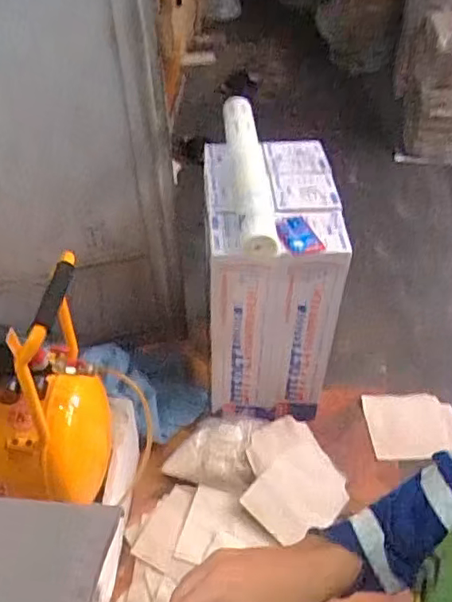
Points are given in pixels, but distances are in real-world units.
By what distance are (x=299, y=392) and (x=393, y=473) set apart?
1.227 feet

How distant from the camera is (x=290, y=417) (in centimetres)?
162.6

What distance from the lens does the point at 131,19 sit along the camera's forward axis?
122.0cm

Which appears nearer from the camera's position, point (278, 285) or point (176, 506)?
point (278, 285)

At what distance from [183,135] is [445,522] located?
262.9 centimetres

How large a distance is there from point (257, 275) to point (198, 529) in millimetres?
660

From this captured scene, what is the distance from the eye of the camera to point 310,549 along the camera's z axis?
1.446ft

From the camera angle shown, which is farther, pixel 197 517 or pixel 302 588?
pixel 197 517

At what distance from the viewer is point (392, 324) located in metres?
2.121

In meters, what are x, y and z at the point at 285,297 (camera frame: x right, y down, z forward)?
(0.141, -0.008, 1.382)

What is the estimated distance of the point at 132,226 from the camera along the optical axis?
1615 millimetres

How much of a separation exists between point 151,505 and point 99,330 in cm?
57.1

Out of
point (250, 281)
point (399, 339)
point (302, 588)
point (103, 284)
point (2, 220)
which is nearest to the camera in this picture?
point (302, 588)

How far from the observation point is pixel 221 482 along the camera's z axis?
1491 millimetres

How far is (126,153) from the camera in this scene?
144.8 cm

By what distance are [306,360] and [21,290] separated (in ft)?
2.661

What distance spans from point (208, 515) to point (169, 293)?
0.718m

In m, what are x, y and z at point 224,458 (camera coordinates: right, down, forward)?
(-0.005, 0.424, 1.522)

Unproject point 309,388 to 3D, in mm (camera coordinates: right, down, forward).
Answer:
(244, 255, 1662)

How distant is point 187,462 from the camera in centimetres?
155.8

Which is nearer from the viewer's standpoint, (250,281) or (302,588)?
(302,588)

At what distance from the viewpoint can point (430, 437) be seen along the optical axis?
1.739 meters

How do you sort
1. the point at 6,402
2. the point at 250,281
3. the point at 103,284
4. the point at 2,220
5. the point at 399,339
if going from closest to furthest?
the point at 6,402
the point at 250,281
the point at 2,220
the point at 103,284
the point at 399,339
